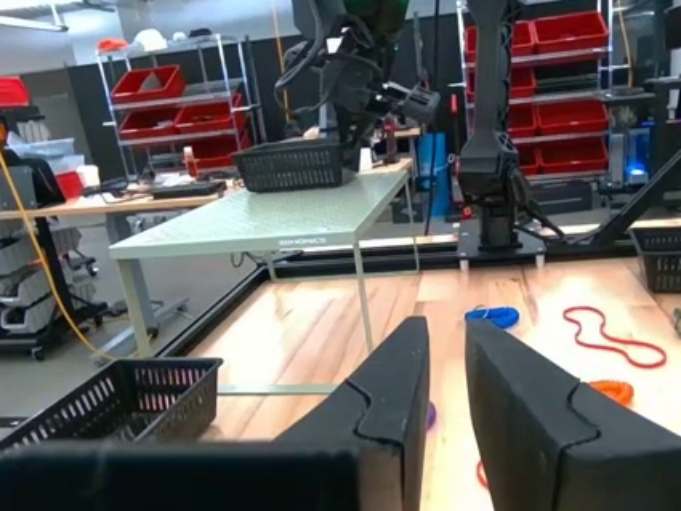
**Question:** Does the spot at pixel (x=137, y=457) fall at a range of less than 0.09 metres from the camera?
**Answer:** yep

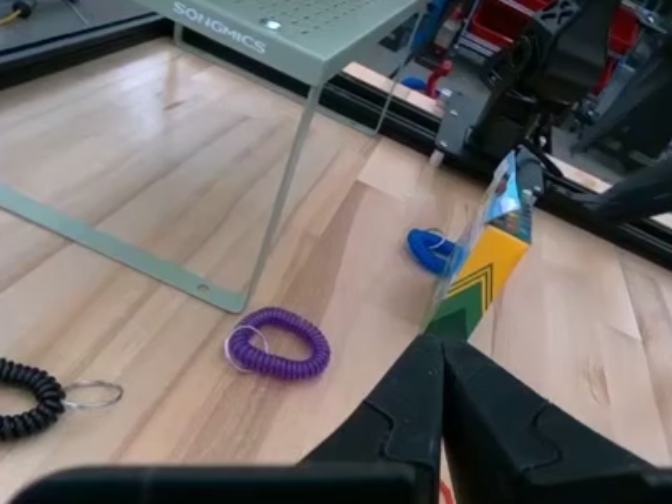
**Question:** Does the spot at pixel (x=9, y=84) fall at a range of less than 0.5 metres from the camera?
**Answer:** yep

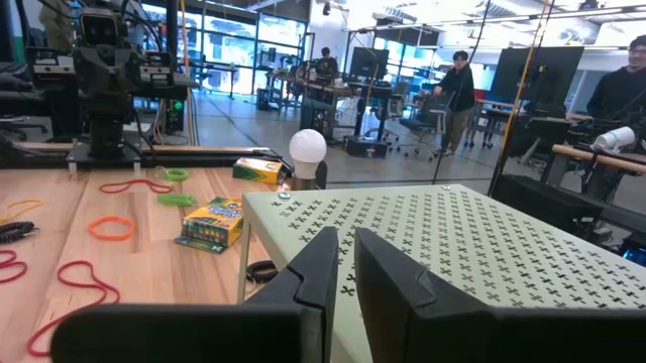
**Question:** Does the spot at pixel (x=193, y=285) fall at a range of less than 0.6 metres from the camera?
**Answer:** yep

